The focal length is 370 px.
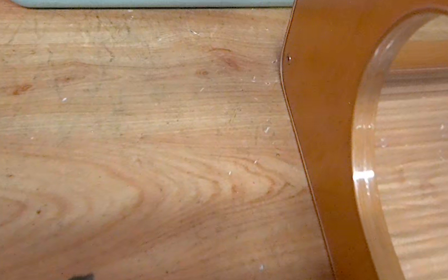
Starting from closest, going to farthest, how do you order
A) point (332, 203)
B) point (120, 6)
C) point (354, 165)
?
point (354, 165) < point (332, 203) < point (120, 6)

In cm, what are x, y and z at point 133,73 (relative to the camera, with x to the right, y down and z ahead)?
(-5.1, -3.7, 22.2)

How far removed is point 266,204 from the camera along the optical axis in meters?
0.187

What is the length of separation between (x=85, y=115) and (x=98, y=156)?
0.025 metres

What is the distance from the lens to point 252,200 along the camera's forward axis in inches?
7.38

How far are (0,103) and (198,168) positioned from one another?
0.347ft

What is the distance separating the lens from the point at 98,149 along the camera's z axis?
19.6cm

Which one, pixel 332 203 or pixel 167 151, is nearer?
pixel 332 203

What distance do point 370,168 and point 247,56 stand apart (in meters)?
0.118

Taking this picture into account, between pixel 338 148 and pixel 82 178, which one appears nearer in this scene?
pixel 338 148

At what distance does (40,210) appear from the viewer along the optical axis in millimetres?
180

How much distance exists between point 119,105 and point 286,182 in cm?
9.8

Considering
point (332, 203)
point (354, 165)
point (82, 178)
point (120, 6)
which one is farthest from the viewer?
point (120, 6)

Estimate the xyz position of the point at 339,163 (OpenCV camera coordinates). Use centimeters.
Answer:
(5.0, 0.9, 15.6)

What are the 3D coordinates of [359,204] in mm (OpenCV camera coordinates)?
(54, 23, 144)

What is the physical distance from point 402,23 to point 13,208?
0.172m

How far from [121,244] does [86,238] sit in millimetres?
15

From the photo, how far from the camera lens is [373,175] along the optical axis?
0.480 feet

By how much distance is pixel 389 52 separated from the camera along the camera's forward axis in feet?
0.389

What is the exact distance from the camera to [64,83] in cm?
21.4

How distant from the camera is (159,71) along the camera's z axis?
0.734 ft

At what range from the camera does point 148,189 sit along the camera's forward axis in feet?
0.615
